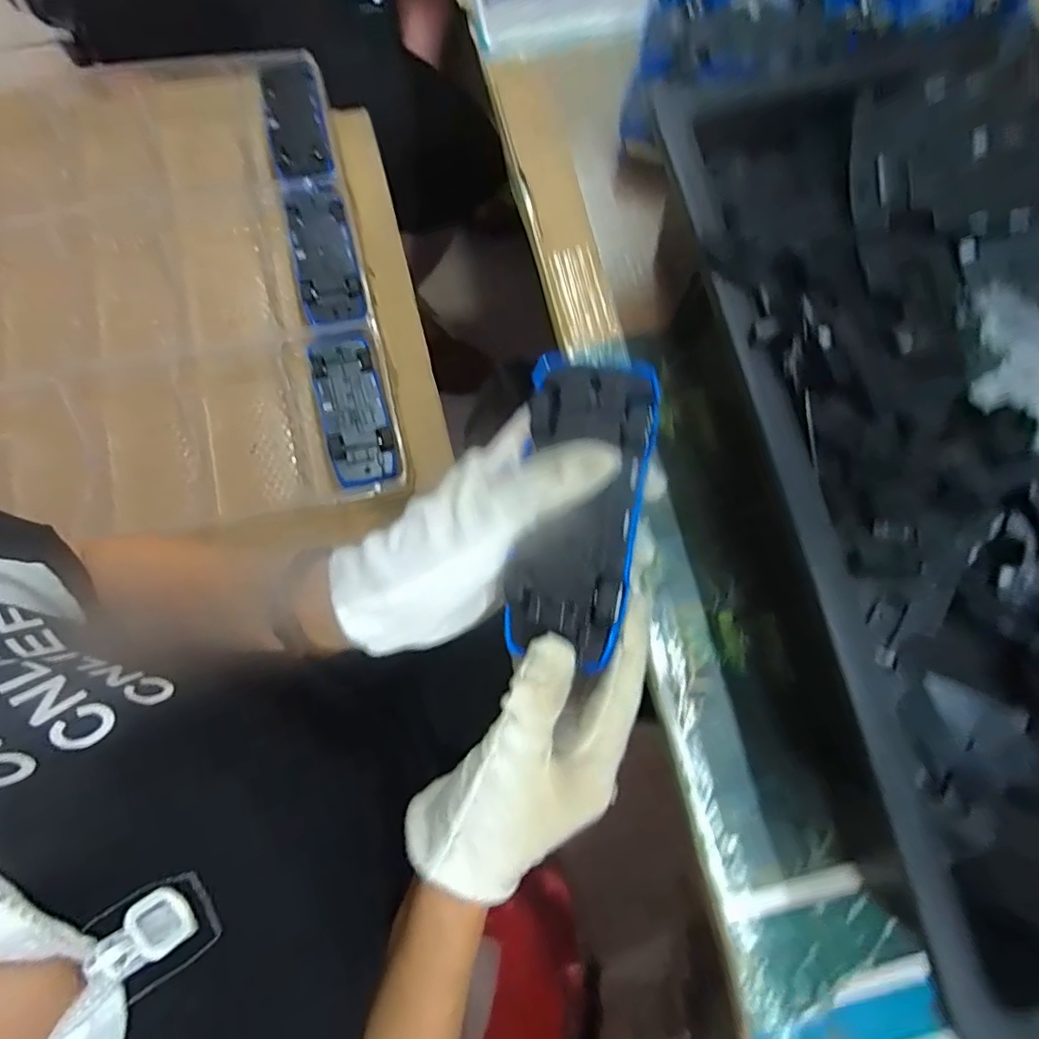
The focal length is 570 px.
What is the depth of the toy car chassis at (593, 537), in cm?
24.1
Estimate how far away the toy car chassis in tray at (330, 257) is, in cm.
50.2
